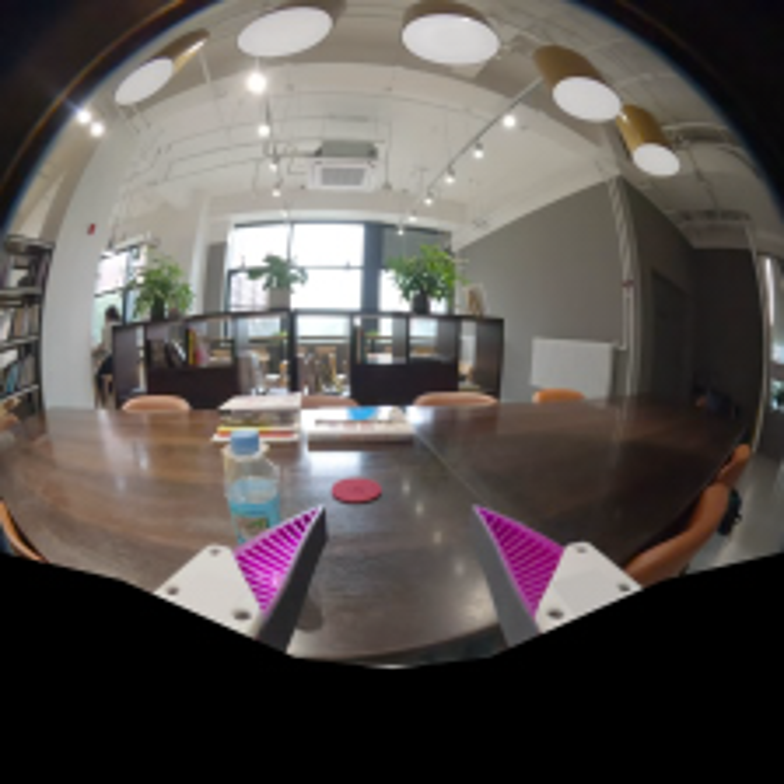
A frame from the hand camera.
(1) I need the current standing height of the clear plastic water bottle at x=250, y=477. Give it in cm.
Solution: 16.8 centimetres
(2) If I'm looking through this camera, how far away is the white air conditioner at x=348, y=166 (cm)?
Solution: 297.5 centimetres
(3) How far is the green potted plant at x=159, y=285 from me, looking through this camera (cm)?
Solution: 156.7 centimetres
